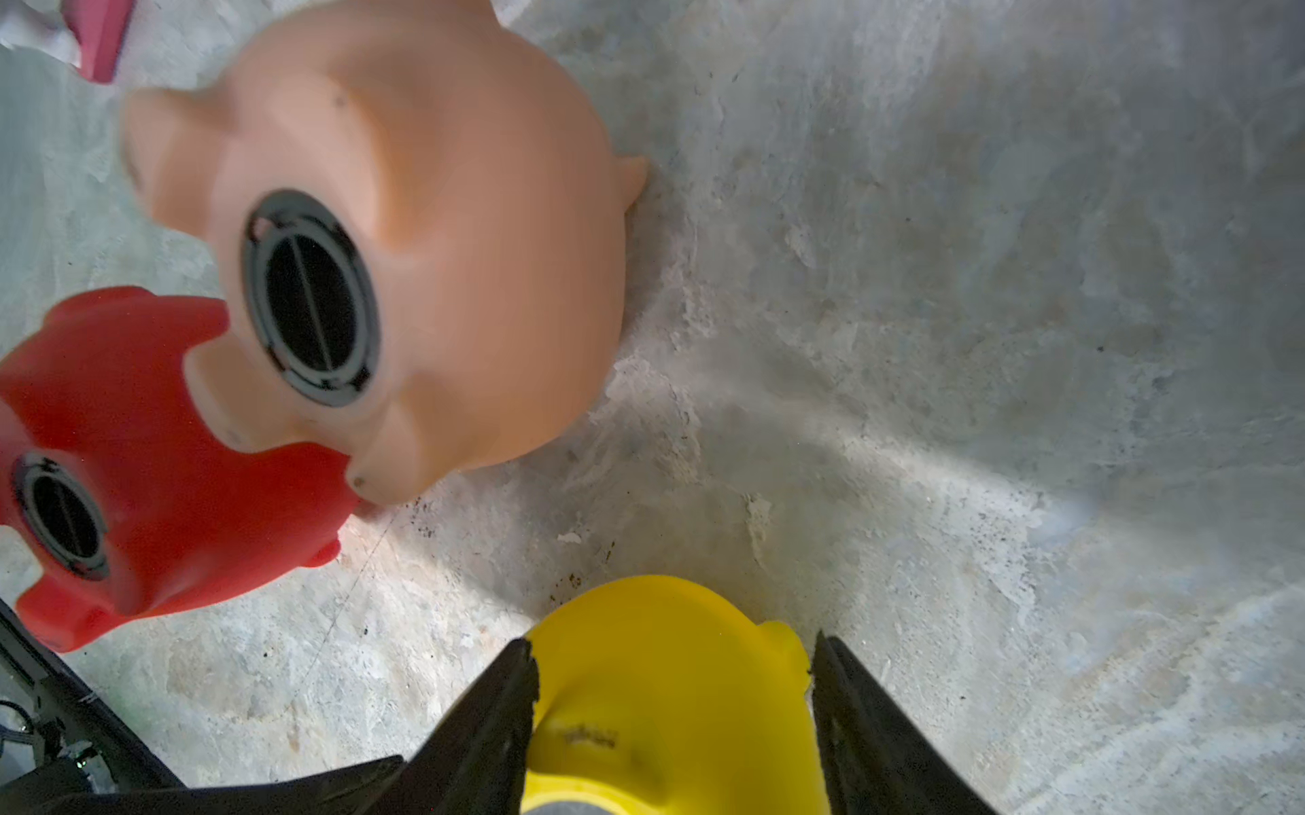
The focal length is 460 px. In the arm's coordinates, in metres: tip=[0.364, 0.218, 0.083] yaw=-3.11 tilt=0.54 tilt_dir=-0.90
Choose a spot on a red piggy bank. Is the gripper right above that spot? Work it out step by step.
Red piggy bank: at (160, 521)
Where the gripper would land: (736, 544)
Offset right in the picture: about -0.172 m
Offset up in the picture: about 0.011 m
Picture right, in the arm's axes = (cos(yaw), sin(yaw)) = (cos(-3.11), sin(-3.11)) = (-1.000, -0.032)
Picture up, in the arm's axes = (-sin(yaw), cos(yaw)) = (0.032, -1.000)
Move = offset right * picture right + offset up * picture up = -0.172 * (-1.000, -0.032) + 0.011 * (0.032, -1.000) = (0.172, -0.005) m
Goal = tip + move = (0.364, 0.218) + (0.172, -0.005) = (0.536, 0.213) m
Length of the move = sqrt(0.172^2 + (-0.005)^2) = 0.172 m
Lined up (within 0.02 m)? 0.172 >= 0.02, so no
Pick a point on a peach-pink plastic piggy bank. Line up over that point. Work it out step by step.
Peach-pink plastic piggy bank: at (391, 171)
Where the gripper would land: (736, 544)
Offset right in the picture: about -0.042 m
Offset up in the picture: about 0.088 m
Picture right, in the arm's axes = (cos(yaw), sin(yaw)) = (cos(-3.11), sin(-3.11)) = (-1.000, -0.032)
Picture up, in the arm's axes = (-sin(yaw), cos(yaw)) = (0.032, -1.000)
Move = offset right * picture right + offset up * picture up = -0.042 * (-1.000, -0.032) + 0.088 * (0.032, -1.000) = (0.045, -0.087) m
Goal = tip + move = (0.364, 0.218) + (0.045, -0.087) = (0.409, 0.131) m
Length of the move = sqrt(0.045^2 + (-0.087)^2) = 0.098 m
Already lined up (within 0.02 m)? 0.098 >= 0.02, so no
